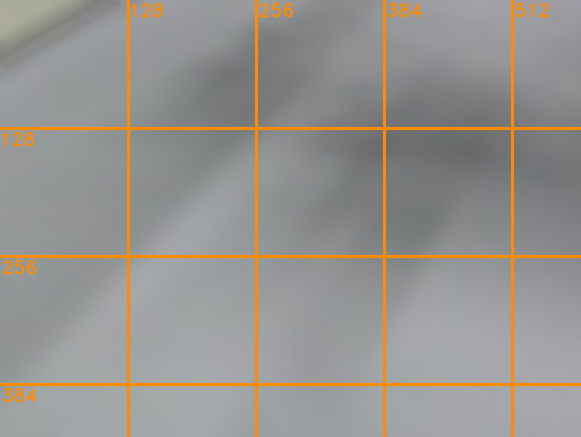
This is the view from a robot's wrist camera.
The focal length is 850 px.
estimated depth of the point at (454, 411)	245mm
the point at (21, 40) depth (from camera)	294mm
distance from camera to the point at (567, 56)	449mm
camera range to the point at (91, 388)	211mm
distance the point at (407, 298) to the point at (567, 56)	231mm
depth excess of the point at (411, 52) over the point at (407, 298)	127mm
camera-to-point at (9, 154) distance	264mm
